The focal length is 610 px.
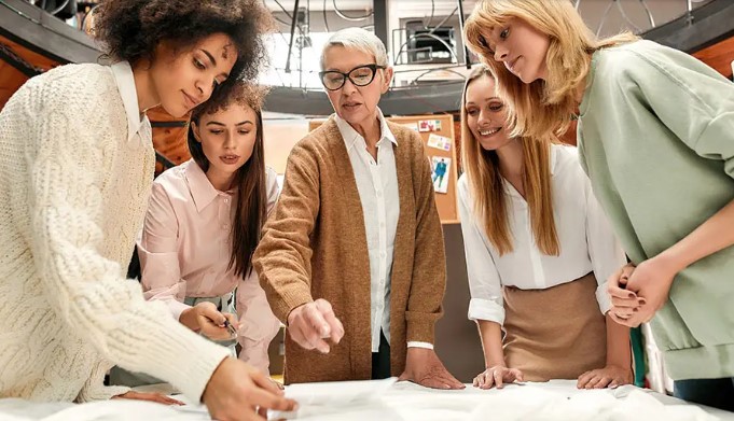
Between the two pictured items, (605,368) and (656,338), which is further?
(605,368)

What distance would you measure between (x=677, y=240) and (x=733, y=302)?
0.15m

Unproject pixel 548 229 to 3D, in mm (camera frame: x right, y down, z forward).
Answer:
(539, 58, 1822)

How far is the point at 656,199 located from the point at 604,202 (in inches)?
6.2

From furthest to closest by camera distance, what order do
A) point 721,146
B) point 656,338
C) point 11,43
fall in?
point 11,43
point 656,338
point 721,146

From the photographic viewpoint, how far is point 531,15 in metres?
1.44

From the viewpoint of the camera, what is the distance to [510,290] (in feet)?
6.31

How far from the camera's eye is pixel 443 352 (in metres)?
3.13

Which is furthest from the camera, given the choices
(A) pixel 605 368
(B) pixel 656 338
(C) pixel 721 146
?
(A) pixel 605 368

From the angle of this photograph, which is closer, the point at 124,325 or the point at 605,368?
the point at 124,325

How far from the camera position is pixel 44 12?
316 centimetres

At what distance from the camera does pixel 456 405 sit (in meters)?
1.18

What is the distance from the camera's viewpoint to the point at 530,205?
1.86 meters

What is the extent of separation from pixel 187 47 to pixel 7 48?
235cm

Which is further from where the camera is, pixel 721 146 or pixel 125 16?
pixel 125 16

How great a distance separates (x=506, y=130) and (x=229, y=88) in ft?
2.78

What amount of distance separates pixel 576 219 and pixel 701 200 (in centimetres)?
67

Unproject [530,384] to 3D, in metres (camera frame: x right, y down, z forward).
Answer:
(0.43, 0.45, 1.59)

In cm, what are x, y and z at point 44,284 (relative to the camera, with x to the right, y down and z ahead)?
(-54, 12, 103)

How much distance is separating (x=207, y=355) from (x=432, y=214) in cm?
106

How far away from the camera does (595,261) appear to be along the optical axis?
5.91ft

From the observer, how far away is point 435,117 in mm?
3705

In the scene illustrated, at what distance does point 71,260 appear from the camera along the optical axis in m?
0.91
